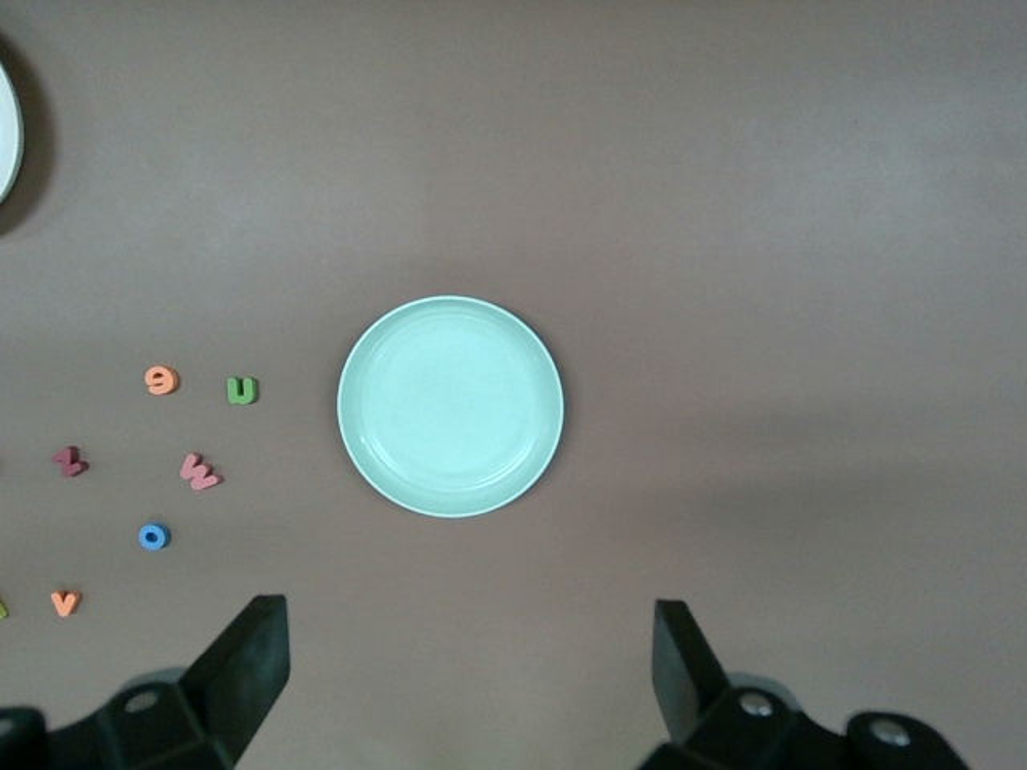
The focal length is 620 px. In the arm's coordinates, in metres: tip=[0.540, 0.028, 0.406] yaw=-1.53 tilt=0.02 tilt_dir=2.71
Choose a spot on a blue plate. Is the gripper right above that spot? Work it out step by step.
Blue plate: pixel (451, 393)
Spot straight below the gripper: (505, 393)
Offset right in the image ≈ -0.049 m
Offset up in the image ≈ 0.000 m
Image right, in the arm's axes = (cos(yaw), sin(yaw)) = (cos(-1.53), sin(-1.53)) = (0.041, -0.999)
Image up, in the arm's axes = (-sin(yaw), cos(yaw)) = (0.999, 0.041)
Move = offset right × image right + offset up × image up = -0.049 × (0.041, -0.999) + 0.000 × (0.999, 0.041) = (-0.002, 0.049) m
Goal = tip + move = (0.540, 0.028) + (-0.002, 0.049) = (0.538, 0.077) m
Distance to move = √((-0.002)² + 0.049²) = 0.049 m
Lined up (within 0.02 m)? 0.049 ≥ 0.02, so no
